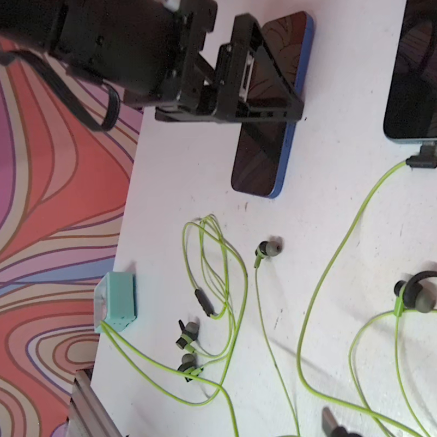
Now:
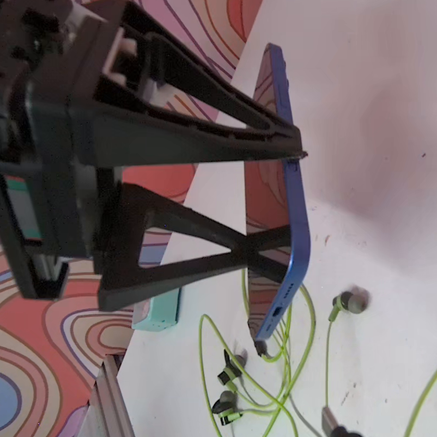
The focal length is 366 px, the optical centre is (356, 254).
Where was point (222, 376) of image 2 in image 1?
[180, 341]
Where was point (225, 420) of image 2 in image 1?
[189, 378]
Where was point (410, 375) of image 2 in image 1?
[316, 288]
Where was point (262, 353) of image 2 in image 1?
[211, 313]
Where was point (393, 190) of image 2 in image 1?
[288, 152]
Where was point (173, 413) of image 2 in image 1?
[146, 393]
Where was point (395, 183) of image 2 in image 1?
[288, 147]
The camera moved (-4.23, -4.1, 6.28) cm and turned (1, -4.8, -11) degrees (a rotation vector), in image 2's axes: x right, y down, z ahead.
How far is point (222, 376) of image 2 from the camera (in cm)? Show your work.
In image 1: (180, 341)
Lens distortion: small, but non-square pixels can throw off triangulation
Depth ≈ 31.1 cm
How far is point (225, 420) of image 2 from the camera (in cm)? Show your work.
In image 1: (189, 378)
Lens distortion: small, but non-square pixels can throw off triangulation
Depth ≈ 30.7 cm
